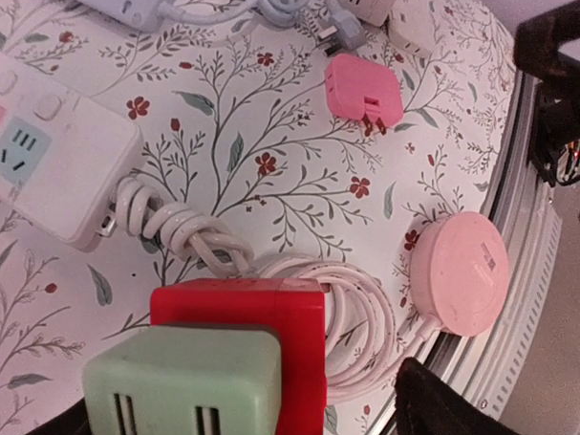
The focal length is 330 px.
Q1. Is the horizontal gap from the pale green plastic block seen at [173, 370] to the left edge bigger than half the image width?
A: no
B: yes
A1. A

Q2. If a hook dragged the pale green plastic block seen at [173, 370] horizontally until it reached the nearer side edge of the picture, would it move left or right?
A: left
B: right
A2. A

Q3. Suppose the wrist-camera picture is spun 180 degrees. Of the pale green plastic block seen at [173, 370] or the pink plug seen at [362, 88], which ends up closer to the image's bottom?
A: the pink plug
B: the pale green plastic block
A3. A

Q4. Making a collage where they overlap and the real depth order is kept, which of the pink plug or the pale green plastic block seen at [173, 370] goes in front?
A: the pink plug
B: the pale green plastic block
A4. B

Q5. Consider two claims. First: the pink plug is farther from the lens than the pale green plastic block seen at [173, 370]. Second: the pale green plastic block seen at [173, 370] is farther from the lens than the pink plug. Which one is correct, the first claim or the second claim?
A: the second claim
B: the first claim
A5. B

